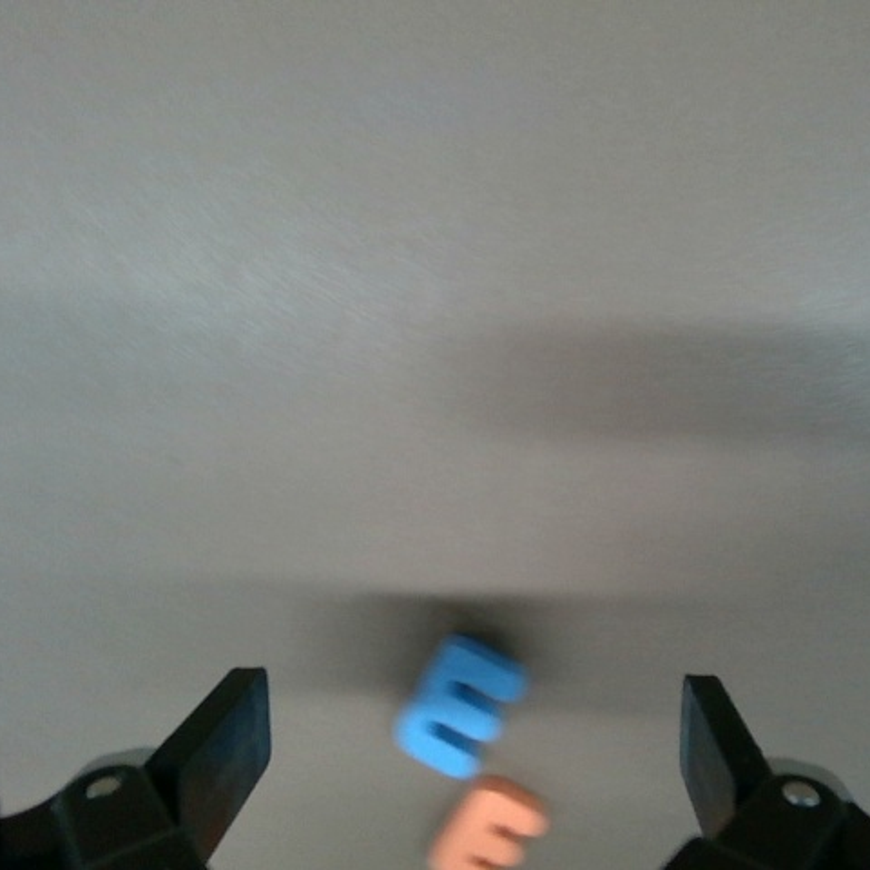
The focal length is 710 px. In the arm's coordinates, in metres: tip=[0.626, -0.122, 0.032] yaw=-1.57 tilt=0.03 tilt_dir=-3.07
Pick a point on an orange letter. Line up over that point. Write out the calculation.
Orange letter: at (497, 814)
Spot straight below the gripper: (482, 655)
Error right in the picture: about 0.003 m
Error up in the picture: about -0.049 m
Picture right, in the arm's axes = (cos(yaw), sin(yaw)) = (cos(-1.57), sin(-1.57)) = (0.001, -1.000)
Picture up, in the arm's axes = (-sin(yaw), cos(yaw)) = (1.000, 0.001)
Move = error right * picture right + error up * picture up = 0.003 * (0.001, -1.000) + (-0.049) * (1.000, 0.001) = (-0.049, -0.003) m
Goal = tip + move = (0.626, -0.122) + (-0.049, -0.003) = (0.577, -0.125) m
Distance to move = sqrt((-0.049)^2 + (-0.003)^2) = 0.049 m
Lined up before moving (within 0.02 m)? 0.049 >= 0.02, so no
